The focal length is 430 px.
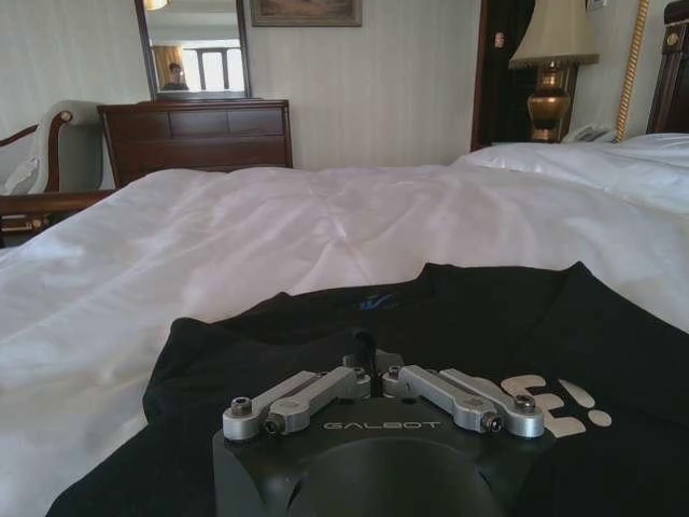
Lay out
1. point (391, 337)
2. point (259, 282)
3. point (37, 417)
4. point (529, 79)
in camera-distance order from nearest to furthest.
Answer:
1. point (37, 417)
2. point (391, 337)
3. point (259, 282)
4. point (529, 79)

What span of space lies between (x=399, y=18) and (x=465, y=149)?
1160 millimetres

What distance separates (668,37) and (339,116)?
6.987ft

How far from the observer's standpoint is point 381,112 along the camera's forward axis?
341.8cm

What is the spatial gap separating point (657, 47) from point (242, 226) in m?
2.168

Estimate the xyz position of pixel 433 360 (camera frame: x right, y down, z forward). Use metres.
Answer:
(0.069, 0.076, 0.335)

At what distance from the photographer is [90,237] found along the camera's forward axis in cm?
65.4

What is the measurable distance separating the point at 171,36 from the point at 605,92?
2.748 m

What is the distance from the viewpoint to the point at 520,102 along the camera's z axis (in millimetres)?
3384

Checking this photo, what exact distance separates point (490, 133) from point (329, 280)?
3.420 metres

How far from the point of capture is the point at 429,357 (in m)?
0.340

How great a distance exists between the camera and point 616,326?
1.224 feet

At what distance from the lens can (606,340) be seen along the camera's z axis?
353 mm

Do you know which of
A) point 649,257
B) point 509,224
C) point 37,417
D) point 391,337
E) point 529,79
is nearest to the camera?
point 37,417

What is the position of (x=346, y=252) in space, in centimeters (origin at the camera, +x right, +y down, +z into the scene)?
(-0.1, -1.5, 57.1)

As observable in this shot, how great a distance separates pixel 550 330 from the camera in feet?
1.222

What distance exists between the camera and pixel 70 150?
97.48 inches

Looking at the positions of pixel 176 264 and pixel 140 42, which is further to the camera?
pixel 140 42

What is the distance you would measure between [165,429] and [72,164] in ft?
9.327

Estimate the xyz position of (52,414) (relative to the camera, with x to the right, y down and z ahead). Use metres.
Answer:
(-0.189, 0.097, 0.271)

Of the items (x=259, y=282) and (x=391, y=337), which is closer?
(x=391, y=337)

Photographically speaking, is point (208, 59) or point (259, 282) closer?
point (259, 282)

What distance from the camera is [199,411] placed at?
25.3cm
